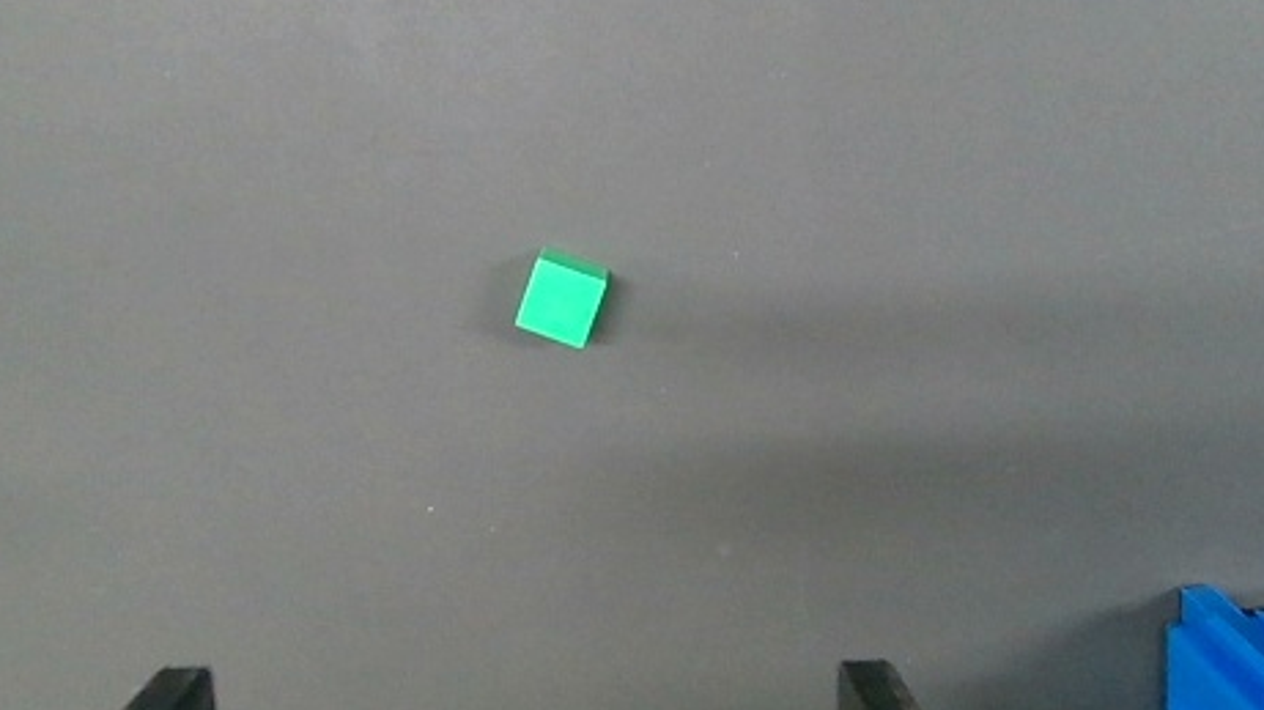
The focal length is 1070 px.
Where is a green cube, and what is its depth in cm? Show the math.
Position in the image: (563, 300)
Opposite edges: (549, 336), (576, 258)
Size in the image = sqrt((576 - 549)^2 + (336 - 258)^2) = 83 px
Real size ≈ 4.0 cm
Distance = focal length * real size / size in the image = 1070 * 4.0 / 83 = 51.6 cm
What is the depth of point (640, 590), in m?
0.579
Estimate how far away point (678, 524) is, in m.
0.570
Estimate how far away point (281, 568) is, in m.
0.582
